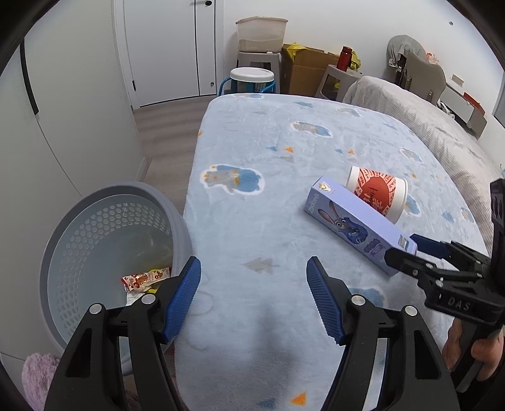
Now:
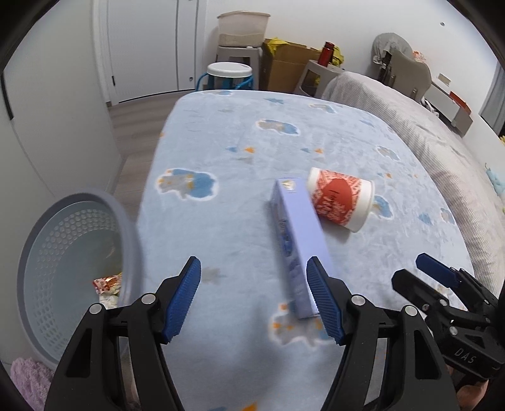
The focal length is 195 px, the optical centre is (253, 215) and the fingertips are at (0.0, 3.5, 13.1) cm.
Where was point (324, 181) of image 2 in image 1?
[364, 179]
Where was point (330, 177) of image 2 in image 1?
[368, 176]
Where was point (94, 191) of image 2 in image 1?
[134, 184]
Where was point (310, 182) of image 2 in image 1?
[351, 179]
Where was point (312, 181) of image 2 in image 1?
[353, 179]
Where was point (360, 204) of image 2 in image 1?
[395, 201]
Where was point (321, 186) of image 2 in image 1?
[361, 184]
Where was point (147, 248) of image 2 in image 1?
[196, 239]
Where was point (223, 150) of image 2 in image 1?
[264, 149]
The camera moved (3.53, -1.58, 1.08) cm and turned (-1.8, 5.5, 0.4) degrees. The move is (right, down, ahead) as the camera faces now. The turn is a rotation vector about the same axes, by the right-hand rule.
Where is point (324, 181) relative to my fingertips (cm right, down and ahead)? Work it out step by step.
Same point in image 1: (364, 179)
Lens distortion: too large to triangulate
Depth ≈ 21.0 cm
Right of the camera ≈ 8.2 cm
Down from the camera ≈ -3.9 cm
From the fingertips = (right, down, depth) - fingertips = (8.2, -3.9, 21.0) - (0.0, 3.5, 13.1) = (8.2, -7.4, 7.9) cm
Between the fingers? no
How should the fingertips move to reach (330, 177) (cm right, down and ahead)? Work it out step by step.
Same point in image 1: (368, 176)
Lens distortion: too large to triangulate
Depth ≈ 21.1 cm
Right of the camera ≈ 8.9 cm
Down from the camera ≈ -4.4 cm
From the fingertips = (right, down, depth) - fingertips = (8.9, -4.4, 21.1) - (0.0, 3.5, 13.1) = (8.9, -7.9, 8.0) cm
Between the fingers? no
